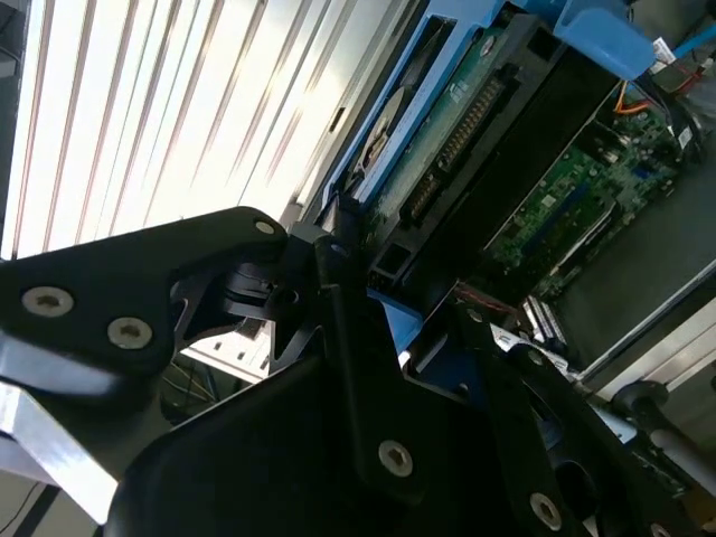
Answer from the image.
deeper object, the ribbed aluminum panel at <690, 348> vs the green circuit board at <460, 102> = the ribbed aluminum panel
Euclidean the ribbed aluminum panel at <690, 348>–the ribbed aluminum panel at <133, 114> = 82.7 centimetres
